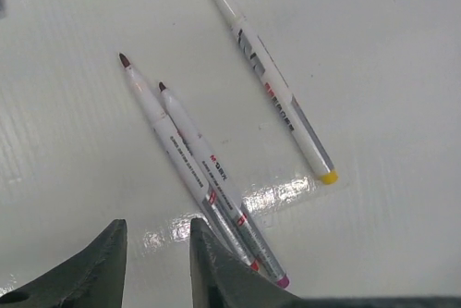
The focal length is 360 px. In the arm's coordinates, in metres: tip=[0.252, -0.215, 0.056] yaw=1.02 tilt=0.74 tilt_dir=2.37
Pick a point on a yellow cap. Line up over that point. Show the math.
Yellow cap: pixel (331, 178)
Going straight down, the gripper lands at: (147, 204)
Gap right in the picture ≈ 0.100 m
Gap up in the picture ≈ 0.012 m
Picture right, in the arm's axes = (cos(yaw), sin(yaw)) = (cos(1.02), sin(1.02)) = (0.523, 0.852)
Picture up, in the arm's axes = (-sin(yaw), cos(yaw)) = (-0.852, 0.523)
Move = gap right · picture right + gap up · picture up = 0.100 · (0.523, 0.852) + 0.012 · (-0.852, 0.523) = (0.042, 0.091) m
Target = tip + move = (0.252, -0.215) + (0.042, 0.091) = (0.294, -0.124) m
Length of the move = √(0.042² + 0.091²) = 0.100 m
Lined up to begin with (within 0.02 m)? 0.100 ≥ 0.02, so no
